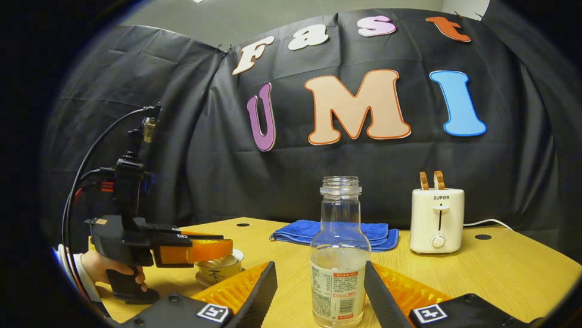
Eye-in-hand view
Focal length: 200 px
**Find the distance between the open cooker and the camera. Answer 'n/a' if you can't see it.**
n/a

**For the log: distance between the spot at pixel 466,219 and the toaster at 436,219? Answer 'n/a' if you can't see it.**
~12.1 in

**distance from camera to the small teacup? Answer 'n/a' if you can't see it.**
~9.1 in

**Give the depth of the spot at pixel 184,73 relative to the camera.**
~40.8 in

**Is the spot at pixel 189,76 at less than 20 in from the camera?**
nope

